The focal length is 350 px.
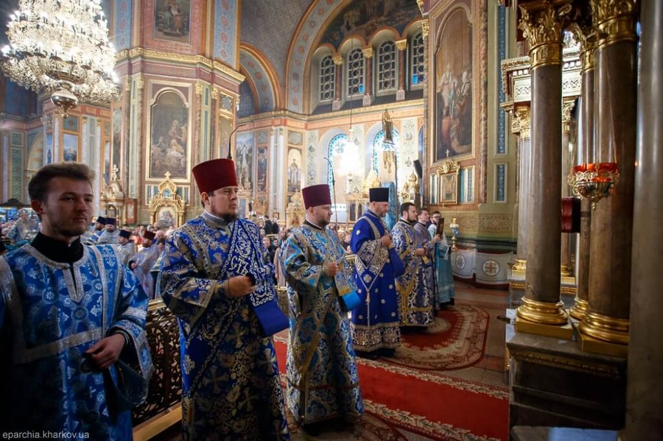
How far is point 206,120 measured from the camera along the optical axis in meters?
13.7

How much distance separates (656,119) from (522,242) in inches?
207

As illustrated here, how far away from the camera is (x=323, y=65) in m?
22.1

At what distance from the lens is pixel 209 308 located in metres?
2.10

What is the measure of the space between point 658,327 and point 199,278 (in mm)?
2172

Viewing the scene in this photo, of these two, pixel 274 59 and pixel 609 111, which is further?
pixel 274 59

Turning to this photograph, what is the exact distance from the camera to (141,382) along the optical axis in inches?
66.1

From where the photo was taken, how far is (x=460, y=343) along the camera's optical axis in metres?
5.16

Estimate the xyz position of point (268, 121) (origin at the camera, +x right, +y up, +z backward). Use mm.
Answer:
(-3898, 6109, -21703)

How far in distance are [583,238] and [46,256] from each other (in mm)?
3619

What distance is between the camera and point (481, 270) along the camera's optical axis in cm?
991

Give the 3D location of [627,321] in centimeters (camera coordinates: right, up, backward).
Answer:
(176, -60, -209)

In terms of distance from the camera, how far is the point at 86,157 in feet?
59.1

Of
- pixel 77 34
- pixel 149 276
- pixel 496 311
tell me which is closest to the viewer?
pixel 149 276

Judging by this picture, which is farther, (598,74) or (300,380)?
(300,380)

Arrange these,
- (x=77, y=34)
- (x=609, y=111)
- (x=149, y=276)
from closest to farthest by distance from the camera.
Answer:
(x=609, y=111)
(x=149, y=276)
(x=77, y=34)

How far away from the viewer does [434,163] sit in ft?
40.6

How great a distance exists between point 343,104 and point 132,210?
525 inches

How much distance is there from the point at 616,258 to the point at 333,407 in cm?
232

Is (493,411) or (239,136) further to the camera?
(239,136)

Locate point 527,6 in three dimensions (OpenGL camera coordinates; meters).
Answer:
(1.49, 1.63, -2.68)

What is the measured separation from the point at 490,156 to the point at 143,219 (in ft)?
39.0

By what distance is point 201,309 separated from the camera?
2.00m
